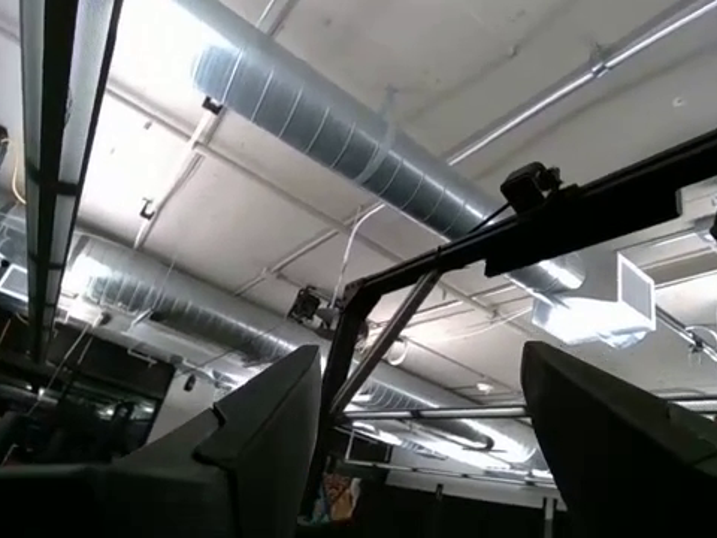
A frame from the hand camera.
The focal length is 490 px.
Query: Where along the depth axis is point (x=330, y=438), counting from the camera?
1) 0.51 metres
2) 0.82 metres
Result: 2
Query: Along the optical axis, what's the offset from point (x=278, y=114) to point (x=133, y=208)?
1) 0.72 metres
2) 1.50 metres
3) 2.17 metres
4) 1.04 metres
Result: 3
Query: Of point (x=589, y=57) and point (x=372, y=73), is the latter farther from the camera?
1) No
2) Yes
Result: 2
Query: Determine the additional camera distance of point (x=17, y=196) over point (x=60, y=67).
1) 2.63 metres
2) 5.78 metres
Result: 1
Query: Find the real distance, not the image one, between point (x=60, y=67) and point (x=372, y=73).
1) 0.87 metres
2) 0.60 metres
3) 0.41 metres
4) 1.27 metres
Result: 4
